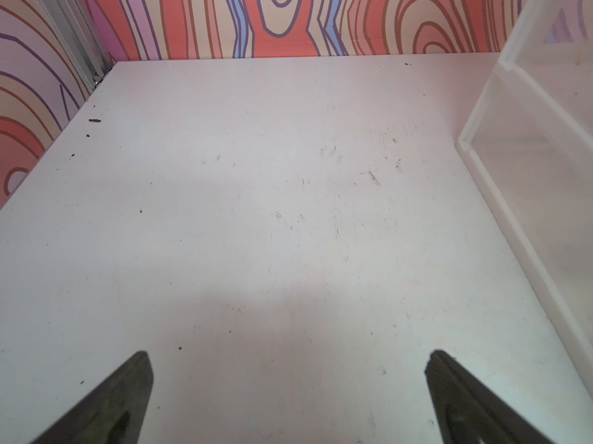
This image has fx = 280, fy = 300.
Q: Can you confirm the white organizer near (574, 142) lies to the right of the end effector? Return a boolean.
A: True
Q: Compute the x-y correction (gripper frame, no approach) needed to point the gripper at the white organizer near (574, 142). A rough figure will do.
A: It's 15 cm right and 5 cm up.
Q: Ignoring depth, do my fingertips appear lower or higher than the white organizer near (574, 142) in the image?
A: In the image, the fingertips appear lower than the white organizer near (574, 142).
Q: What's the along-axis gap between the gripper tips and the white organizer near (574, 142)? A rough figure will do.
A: That'd be 8 cm.
